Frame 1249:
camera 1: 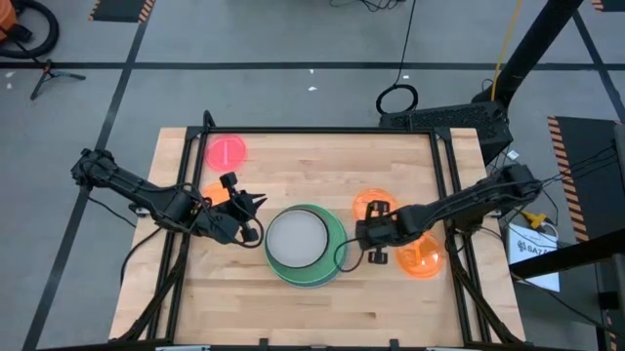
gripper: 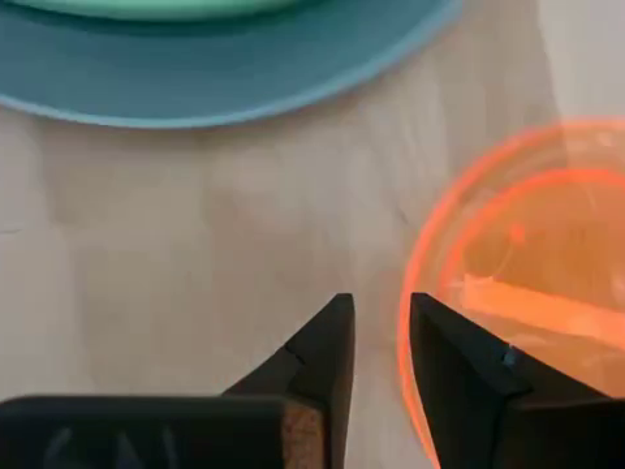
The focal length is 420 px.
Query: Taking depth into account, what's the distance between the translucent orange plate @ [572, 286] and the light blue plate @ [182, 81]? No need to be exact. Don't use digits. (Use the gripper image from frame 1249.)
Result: Sixteen centimetres
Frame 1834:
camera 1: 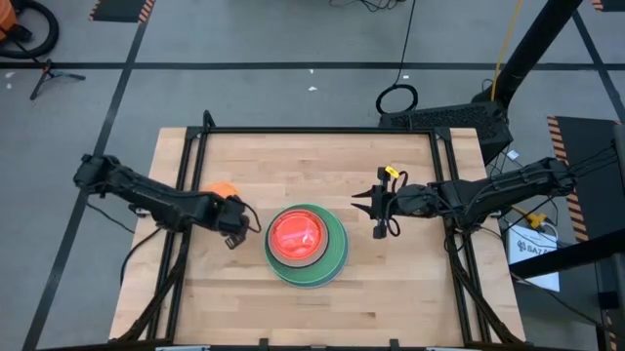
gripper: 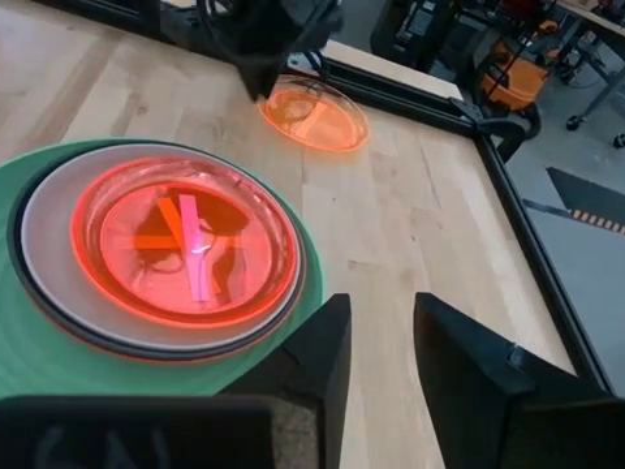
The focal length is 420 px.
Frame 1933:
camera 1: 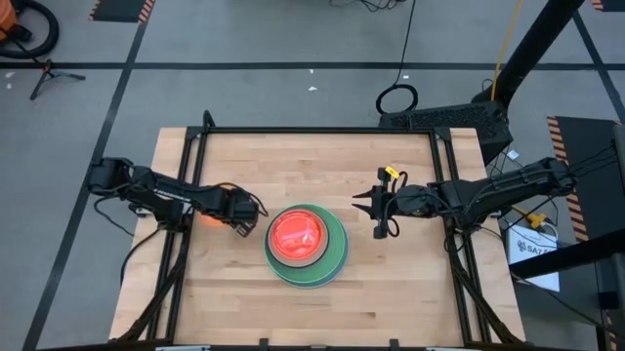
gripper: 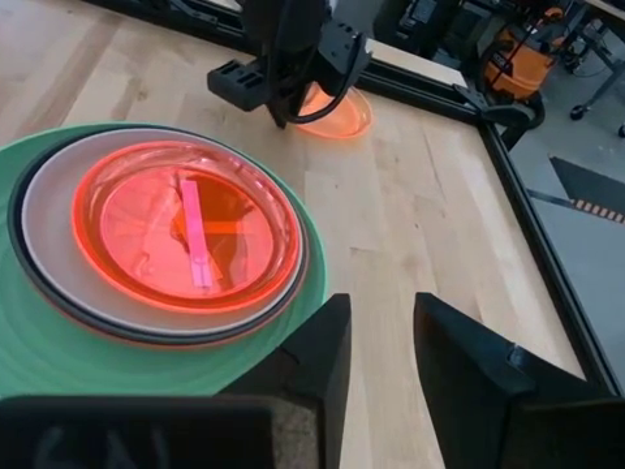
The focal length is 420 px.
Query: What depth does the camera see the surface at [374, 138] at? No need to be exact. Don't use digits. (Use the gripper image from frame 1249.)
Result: Fifteen centimetres
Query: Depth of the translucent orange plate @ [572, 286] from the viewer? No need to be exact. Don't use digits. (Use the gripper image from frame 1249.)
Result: Fifteen centimetres
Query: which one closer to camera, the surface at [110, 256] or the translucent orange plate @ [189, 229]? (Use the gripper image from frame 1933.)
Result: The surface at [110, 256]
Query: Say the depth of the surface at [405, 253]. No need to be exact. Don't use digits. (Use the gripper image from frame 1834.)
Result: Forty-five centimetres
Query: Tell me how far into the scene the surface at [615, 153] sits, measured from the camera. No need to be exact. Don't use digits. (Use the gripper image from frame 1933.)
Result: Three hundred thirteen centimetres
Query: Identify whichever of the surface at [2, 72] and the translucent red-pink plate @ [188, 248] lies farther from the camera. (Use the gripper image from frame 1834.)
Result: The surface at [2, 72]
